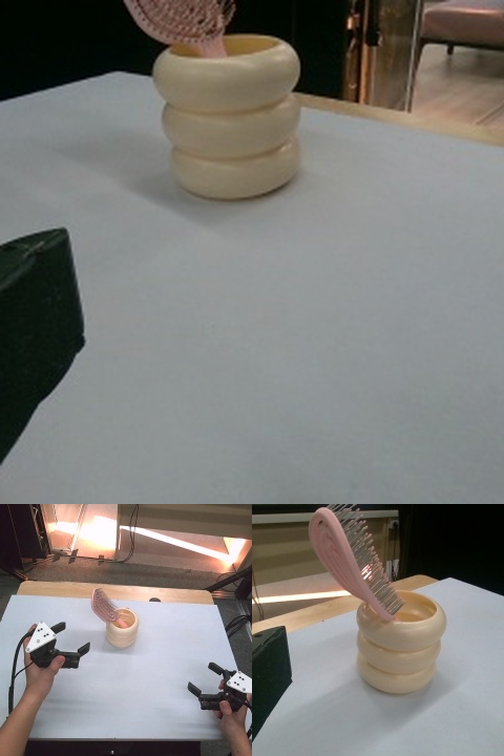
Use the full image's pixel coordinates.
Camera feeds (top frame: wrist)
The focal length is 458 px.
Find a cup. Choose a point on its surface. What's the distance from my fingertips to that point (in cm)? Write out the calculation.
Where the fingertips would meet: at (308, 278), depth ~ 11.2 cm
Cup: at (227, 116), depth ~ 30.2 cm
Forward = object depth - fingertip depth = 30.2 - 11.2 = 19.0 cm
Right of the fingertips ~ -3.8 cm
Down from the fingertips ~ -9.6 cm
Distance = sqrt(forward**2 + right**2 + down**2) = sqrt(19.0**2 + (-3.8)**2 + (-9.6)**2) = 21.6 cm
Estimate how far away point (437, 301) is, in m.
0.236
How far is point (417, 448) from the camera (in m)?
0.170
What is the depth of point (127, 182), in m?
0.375
